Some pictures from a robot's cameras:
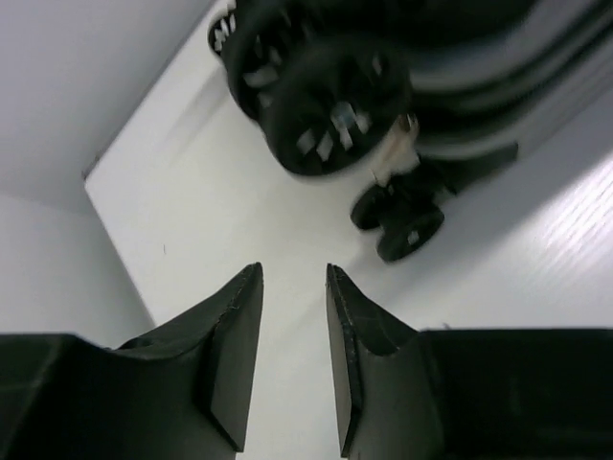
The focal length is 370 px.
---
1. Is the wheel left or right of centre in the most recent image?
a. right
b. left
a.
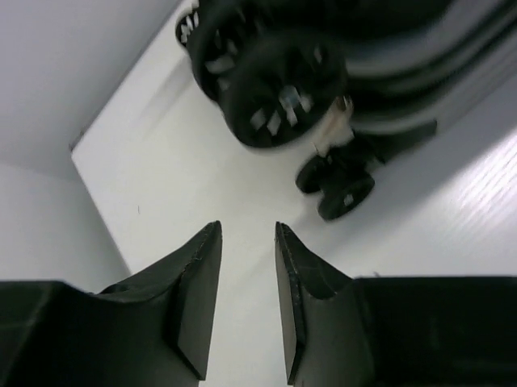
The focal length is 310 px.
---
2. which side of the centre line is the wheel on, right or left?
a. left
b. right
b.
